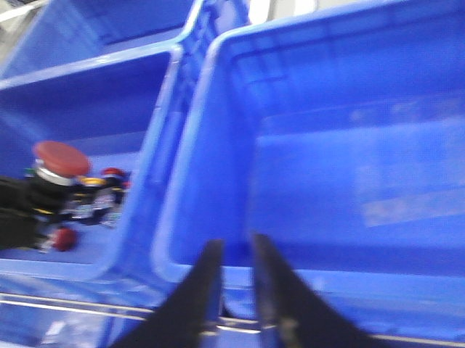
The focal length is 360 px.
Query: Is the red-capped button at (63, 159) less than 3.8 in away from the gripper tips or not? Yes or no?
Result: no
